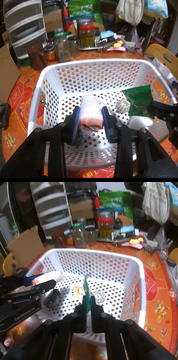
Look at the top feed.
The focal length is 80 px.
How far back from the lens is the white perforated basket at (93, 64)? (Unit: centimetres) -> 20.4 centimetres
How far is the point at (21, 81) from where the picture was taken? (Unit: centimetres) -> 33.4 centimetres
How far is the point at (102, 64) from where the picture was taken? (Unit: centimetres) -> 20.7 centimetres
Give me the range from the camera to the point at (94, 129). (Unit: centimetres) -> 9.9 centimetres
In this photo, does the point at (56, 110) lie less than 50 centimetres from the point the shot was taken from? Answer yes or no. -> yes
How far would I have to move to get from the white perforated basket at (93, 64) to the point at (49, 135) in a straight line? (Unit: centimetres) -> 18.0 centimetres
